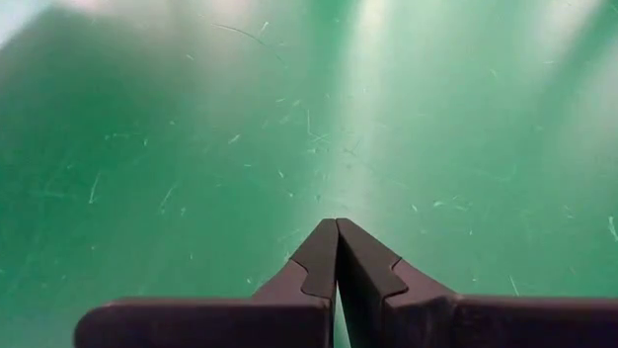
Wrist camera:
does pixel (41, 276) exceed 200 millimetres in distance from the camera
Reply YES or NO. NO
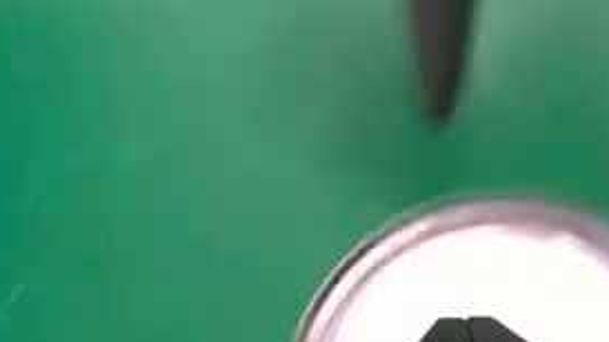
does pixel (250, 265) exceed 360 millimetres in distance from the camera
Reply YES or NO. NO
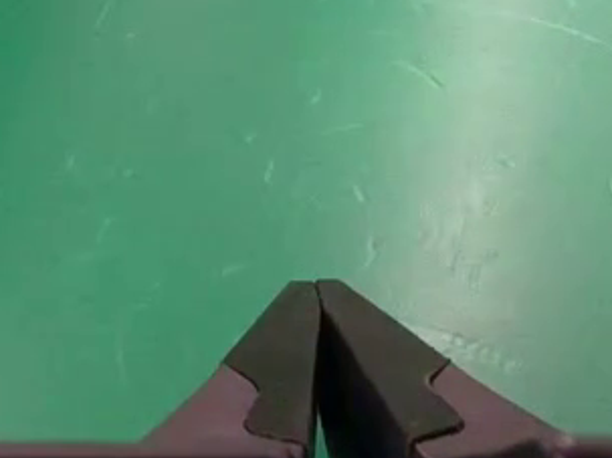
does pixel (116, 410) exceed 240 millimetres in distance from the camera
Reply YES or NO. NO
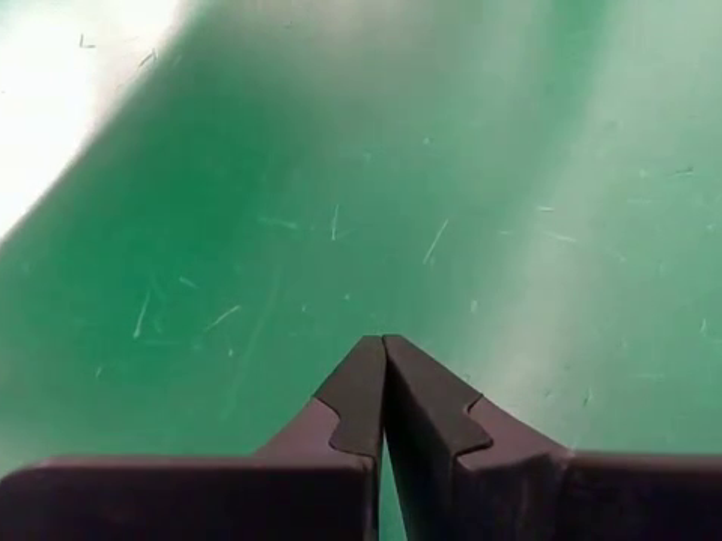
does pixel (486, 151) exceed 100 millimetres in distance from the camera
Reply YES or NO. YES
